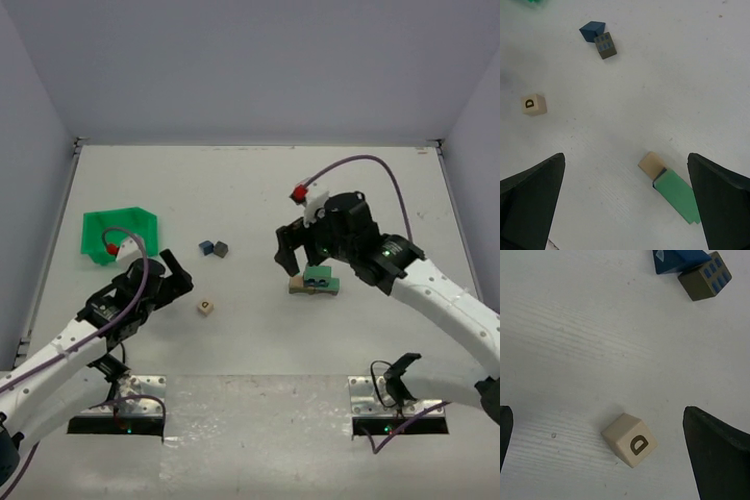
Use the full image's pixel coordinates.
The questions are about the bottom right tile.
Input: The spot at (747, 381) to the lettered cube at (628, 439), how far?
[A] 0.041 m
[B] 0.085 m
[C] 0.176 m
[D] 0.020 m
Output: C
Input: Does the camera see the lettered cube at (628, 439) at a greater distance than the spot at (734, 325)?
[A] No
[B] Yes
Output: A
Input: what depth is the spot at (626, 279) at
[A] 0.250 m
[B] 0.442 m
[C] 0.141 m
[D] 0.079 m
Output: A
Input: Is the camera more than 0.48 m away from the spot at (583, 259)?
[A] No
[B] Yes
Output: A
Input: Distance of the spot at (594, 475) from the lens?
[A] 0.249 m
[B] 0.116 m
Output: A
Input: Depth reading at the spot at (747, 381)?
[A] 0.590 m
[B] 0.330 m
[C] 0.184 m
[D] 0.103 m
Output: B
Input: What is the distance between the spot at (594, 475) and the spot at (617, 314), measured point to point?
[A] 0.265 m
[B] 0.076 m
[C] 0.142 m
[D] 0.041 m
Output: C
